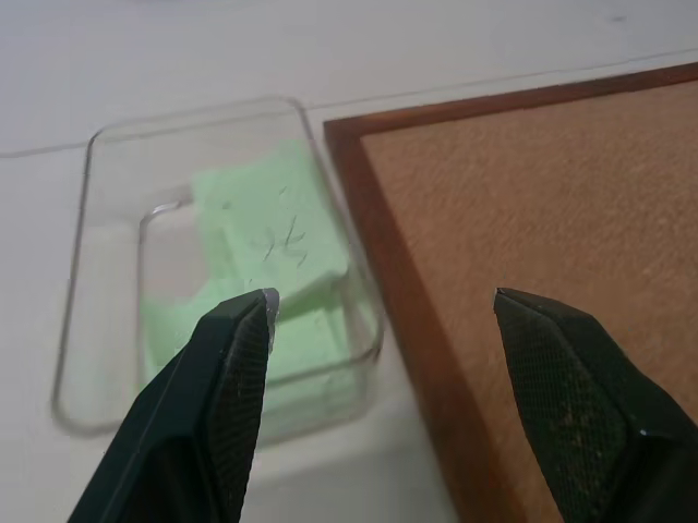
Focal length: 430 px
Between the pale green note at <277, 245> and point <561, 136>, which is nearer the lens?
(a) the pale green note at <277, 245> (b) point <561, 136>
a
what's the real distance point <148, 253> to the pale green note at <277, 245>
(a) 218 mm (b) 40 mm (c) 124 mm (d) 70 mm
d
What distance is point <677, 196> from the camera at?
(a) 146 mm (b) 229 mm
b
